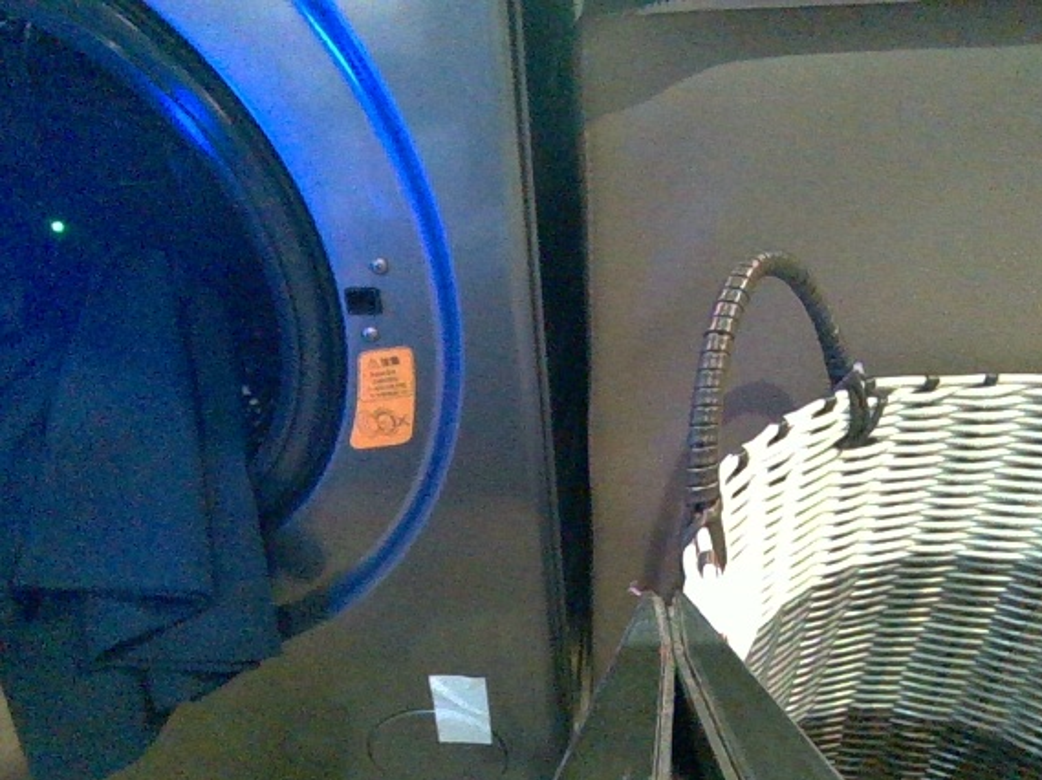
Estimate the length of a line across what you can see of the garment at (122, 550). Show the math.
Physical size ≈ 28.2 cm
Edge pixels: (83, 304), (152, 738)
Size in pixels = √((152 − 83)² + (738 − 304)²) = 439 px
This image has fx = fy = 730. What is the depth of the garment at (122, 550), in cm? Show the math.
Depth = focal length × physical size / size in pixels = 730 × 28.2 / 439 = 46.9 cm
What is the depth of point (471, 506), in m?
0.458
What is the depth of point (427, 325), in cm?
39.9
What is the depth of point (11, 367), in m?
0.424
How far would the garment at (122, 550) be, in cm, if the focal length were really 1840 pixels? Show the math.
Depth = focal length × physical size / size in pixels = 1840 × 28.2 / 439 = 118.2 cm
